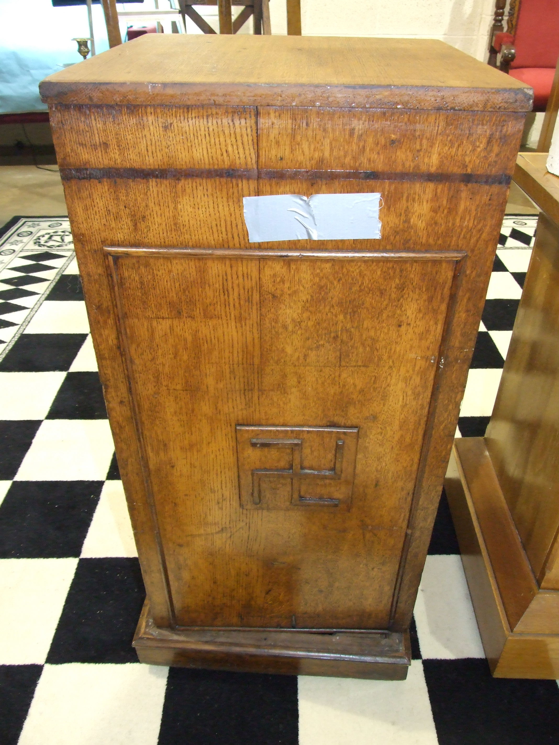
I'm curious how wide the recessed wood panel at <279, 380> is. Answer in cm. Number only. 38.2
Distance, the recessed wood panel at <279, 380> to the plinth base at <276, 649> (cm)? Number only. 49.9
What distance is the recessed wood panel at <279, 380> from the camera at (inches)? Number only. 42.6
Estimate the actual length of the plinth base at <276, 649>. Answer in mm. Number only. 448
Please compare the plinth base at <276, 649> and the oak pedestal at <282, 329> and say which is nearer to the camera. oak pedestal
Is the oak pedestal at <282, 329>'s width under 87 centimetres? yes
